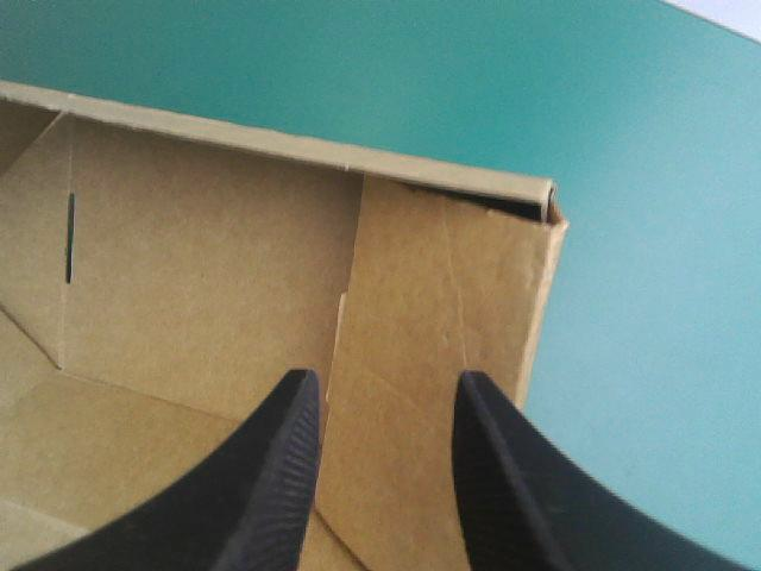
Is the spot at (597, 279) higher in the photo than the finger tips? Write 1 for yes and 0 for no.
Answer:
1
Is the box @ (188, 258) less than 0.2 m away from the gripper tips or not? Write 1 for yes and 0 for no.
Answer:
0
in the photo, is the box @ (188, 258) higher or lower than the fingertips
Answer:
higher
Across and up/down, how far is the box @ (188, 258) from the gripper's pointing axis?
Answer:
0.115 m left; 0.051 m down
